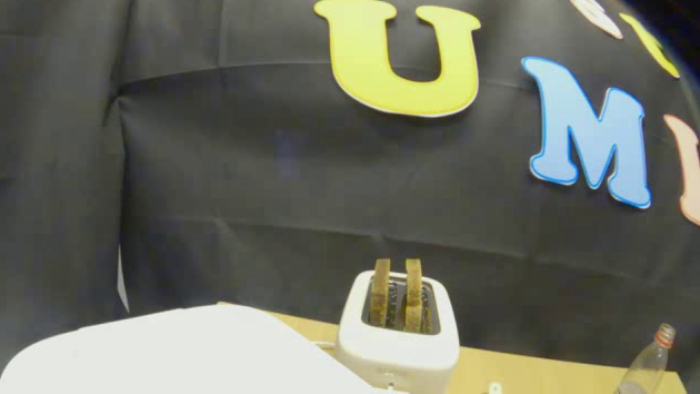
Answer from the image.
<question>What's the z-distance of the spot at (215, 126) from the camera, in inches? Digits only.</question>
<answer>29.0</answer>
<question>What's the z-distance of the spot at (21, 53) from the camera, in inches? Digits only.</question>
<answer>18.3</answer>
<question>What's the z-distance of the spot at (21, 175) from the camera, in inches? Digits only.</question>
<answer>19.2</answer>
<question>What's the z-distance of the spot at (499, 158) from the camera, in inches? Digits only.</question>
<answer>27.3</answer>
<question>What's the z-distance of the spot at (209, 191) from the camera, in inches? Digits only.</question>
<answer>29.4</answer>
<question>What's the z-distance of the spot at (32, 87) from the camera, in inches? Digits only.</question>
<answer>19.9</answer>
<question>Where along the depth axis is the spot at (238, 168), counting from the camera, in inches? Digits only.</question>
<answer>29.0</answer>
